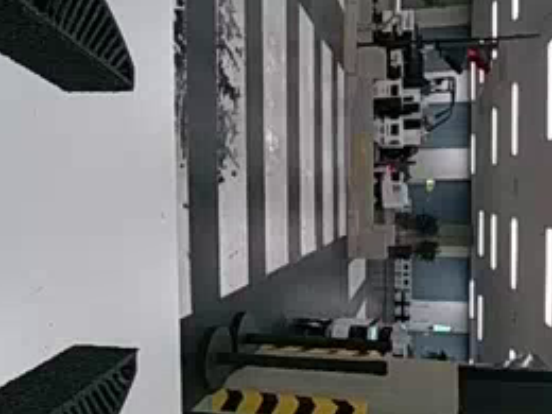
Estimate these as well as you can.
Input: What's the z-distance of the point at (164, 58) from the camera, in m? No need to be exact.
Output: Seen from the camera, the point at (164, 58) lies at a depth of 0.57 metres.
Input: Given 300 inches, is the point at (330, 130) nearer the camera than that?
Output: yes
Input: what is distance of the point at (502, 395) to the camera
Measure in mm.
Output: The point at (502, 395) lies at roughly 1340 millimetres from the camera.
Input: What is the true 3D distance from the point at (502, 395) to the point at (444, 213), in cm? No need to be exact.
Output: Taking depth into account, the point at (502, 395) and the point at (444, 213) are 1183 centimetres apart.
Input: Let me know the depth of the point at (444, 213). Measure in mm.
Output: Along the camera's viewing axis, the point at (444, 213) is 12473 millimetres out.
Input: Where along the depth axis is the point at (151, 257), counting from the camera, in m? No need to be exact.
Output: In this image, the depth of the point at (151, 257) is roughly 0.54 metres.
